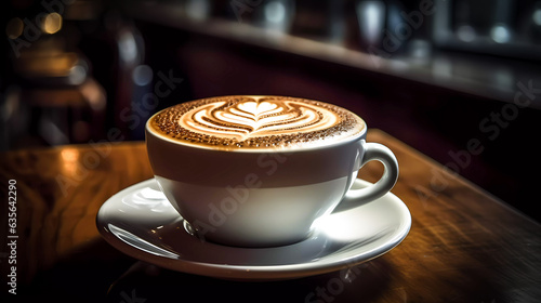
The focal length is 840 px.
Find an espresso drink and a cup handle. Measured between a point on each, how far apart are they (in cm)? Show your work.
Espresso drink: at (255, 122), depth ≈ 43.3 cm
Cup handle: at (380, 184), depth ≈ 43.1 cm
Difference across the image ≈ 7.1 cm
Depth difference = 43.3 - 43.1 = 0.2 cm
Straight-line distance = √(difference across the image² + depth difference²) = √(7.1² + 0.2²) = 7.1 cm
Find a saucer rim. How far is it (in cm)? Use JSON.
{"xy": [252, 268], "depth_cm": 36.6}
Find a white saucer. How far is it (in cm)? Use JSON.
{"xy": [302, 259], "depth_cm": 39.9}
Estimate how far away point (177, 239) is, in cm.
41.8
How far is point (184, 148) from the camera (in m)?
0.399
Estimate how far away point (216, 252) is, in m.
0.403
